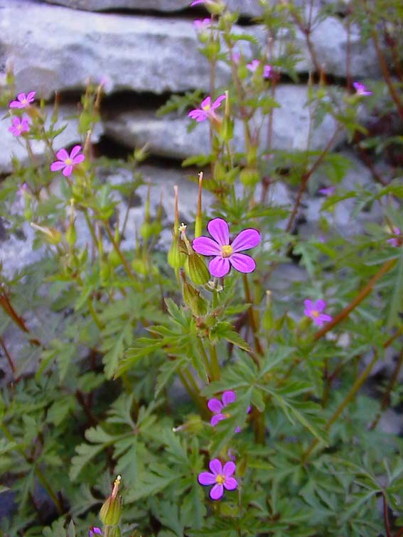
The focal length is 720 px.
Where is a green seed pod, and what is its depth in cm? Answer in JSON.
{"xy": [197, 269], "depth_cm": 15.5}
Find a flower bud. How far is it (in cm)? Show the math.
Pixel: (111, 506)
Endpoints: (109, 534), (119, 475)
Size in pixels = √((119 - 109)² + (534 - 475)²) = 60 px
Physical size ≈ 1.3 cm
Distance = focal length · physical size / size in pixels = 720 · 1.3 / 60 = 15.6 cm
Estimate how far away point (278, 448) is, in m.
0.216
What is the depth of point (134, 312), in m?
0.209
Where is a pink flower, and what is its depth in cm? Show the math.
Pixel: (227, 248)
Endpoints: (193, 240), (255, 263)
Size in pixels = √((255 - 193)² + (263 - 240)²) = 66 px
Physical size ≈ 1.4 cm
Distance = focal length · physical size / size in pixels = 720 · 1.4 / 66 = 15.3 cm
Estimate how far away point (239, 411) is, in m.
0.166
